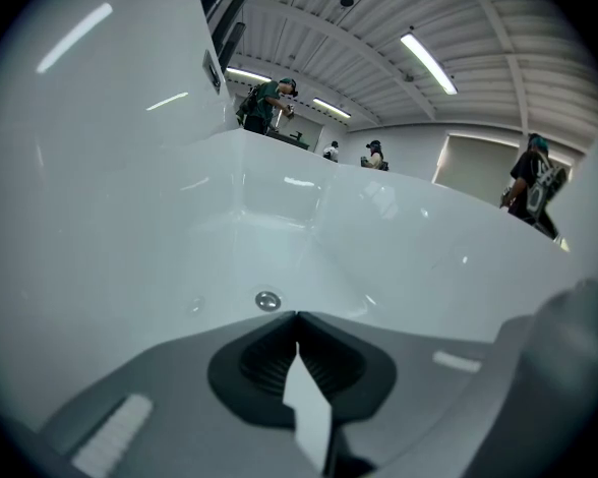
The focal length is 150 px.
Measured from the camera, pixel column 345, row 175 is 80 cm away.
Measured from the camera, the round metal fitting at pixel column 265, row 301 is 37 cm away.
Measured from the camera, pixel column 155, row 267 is 29 cm away.
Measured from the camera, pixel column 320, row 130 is 479 cm away.
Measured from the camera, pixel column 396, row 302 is 43 cm away.
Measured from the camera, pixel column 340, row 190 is 81 cm away.
